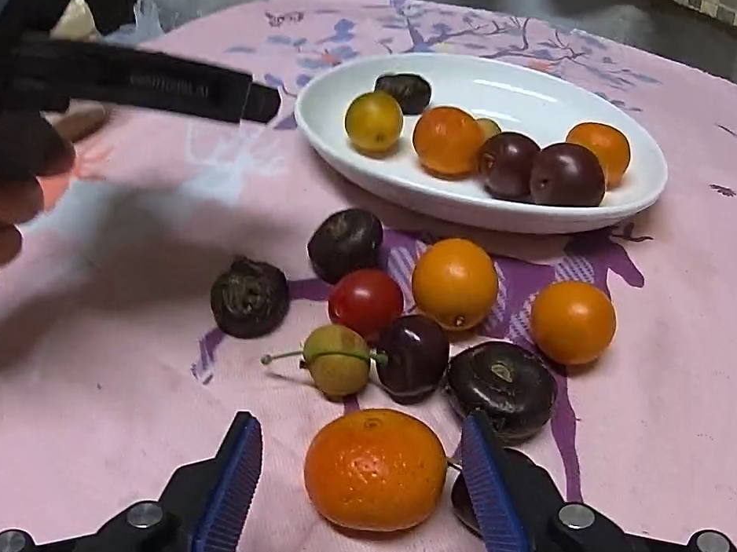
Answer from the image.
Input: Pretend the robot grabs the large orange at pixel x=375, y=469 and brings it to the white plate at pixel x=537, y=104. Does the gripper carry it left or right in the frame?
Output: Right.
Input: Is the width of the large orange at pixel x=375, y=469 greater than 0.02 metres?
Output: Yes.
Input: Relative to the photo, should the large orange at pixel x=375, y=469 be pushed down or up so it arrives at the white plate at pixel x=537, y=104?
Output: Up.
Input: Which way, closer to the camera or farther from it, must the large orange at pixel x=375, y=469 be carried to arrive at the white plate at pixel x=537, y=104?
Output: Farther.
